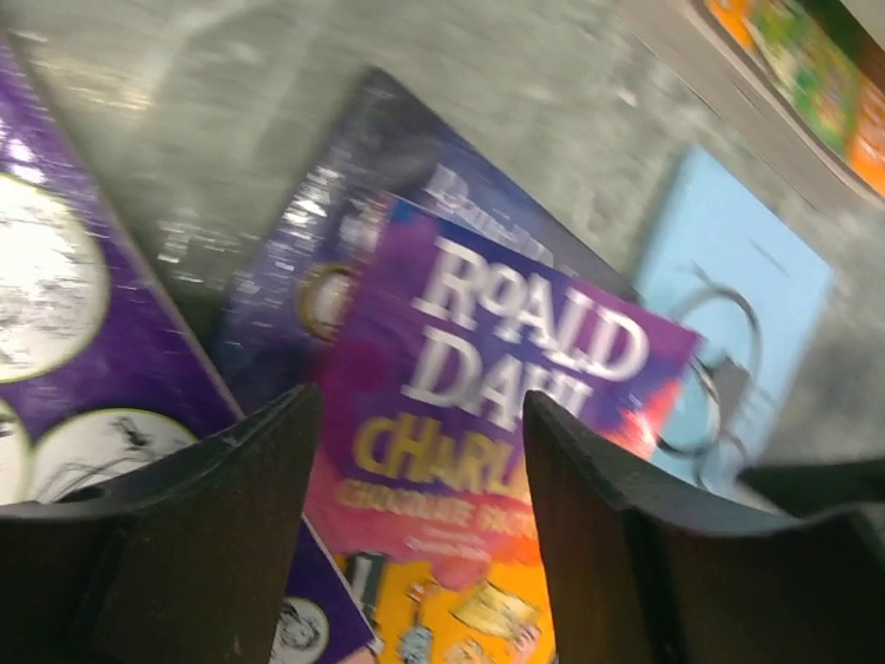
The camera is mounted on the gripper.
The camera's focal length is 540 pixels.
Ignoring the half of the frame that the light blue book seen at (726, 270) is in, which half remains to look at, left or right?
left

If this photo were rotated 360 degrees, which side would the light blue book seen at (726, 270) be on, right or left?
right

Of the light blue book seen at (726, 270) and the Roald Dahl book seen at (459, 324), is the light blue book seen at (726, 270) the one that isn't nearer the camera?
yes

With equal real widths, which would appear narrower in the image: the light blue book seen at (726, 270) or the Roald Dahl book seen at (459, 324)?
the light blue book

